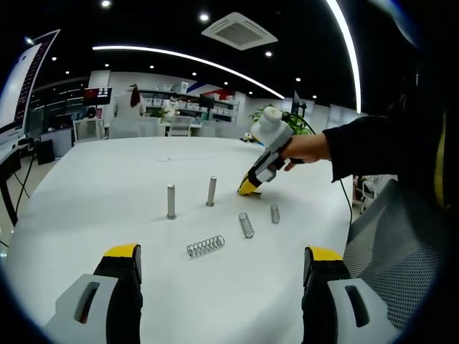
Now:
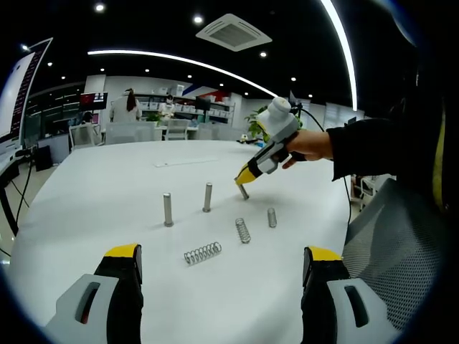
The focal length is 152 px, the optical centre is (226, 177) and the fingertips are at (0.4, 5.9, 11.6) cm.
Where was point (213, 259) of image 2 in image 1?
[216, 253]
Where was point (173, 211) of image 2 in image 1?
[176, 203]
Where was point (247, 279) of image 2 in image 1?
[250, 273]
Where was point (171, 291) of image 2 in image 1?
[173, 284]
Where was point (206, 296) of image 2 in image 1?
[208, 290]
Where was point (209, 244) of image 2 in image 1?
[212, 237]
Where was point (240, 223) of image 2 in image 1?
[244, 218]
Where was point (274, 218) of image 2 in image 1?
[277, 214]
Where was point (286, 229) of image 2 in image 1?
[288, 226]
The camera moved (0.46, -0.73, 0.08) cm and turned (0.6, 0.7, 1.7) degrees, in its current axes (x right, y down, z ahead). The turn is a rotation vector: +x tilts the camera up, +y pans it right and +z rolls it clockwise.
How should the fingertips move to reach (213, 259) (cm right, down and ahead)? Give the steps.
Match in image 1: (216, 253)
Lens distortion: too large to triangulate
Depth by eye ≈ 18.4 cm
Right of the camera ≈ -1.7 cm
Down from the camera ≈ 11.1 cm
From the fingertips = (right, down, depth) - fingertips = (-1.7, 11.1, 18.4) - (0.4, 5.9, 11.6) = (-2.1, 5.2, 6.8) cm
Between the fingers? no
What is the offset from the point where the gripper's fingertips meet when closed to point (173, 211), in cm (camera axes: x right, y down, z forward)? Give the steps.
Match in image 1: (176, 203)
Lens distortion: small
With the camera's turn undone = (176, 203) rotated by (-0.6, -0.7, -1.7) degrees = (175, 206)
Parallax in y = 206 - 211 = -5 px, too small to triangulate
Depth by eye ≈ 28.0 cm
Right of the camera ≈ -10.3 cm
Down from the camera ≈ 6.5 cm
From the fingertips = (right, down, depth) - fingertips = (-10.3, 6.5, 28.0) - (0.4, 5.9, 11.6) = (-10.7, 0.6, 16.4) cm
Between the fingers? no
